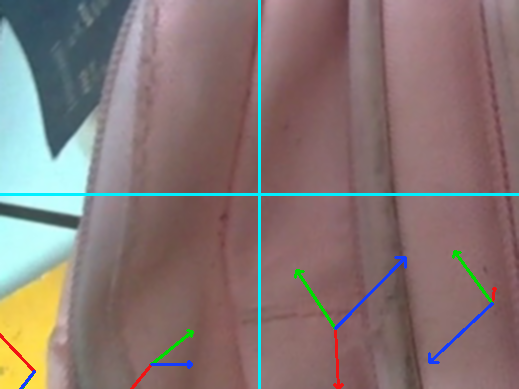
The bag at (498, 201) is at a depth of 3.8 in.
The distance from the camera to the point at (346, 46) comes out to 4.7 in.
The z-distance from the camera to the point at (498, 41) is 3.8 in.
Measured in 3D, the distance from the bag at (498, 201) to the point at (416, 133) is 0.6 in.
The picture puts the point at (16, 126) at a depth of 9.0 in.
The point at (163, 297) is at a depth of 4.4 in.
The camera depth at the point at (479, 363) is 3.7 in.
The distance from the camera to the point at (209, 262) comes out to 4.7 in.
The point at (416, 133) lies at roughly 4.1 in from the camera.
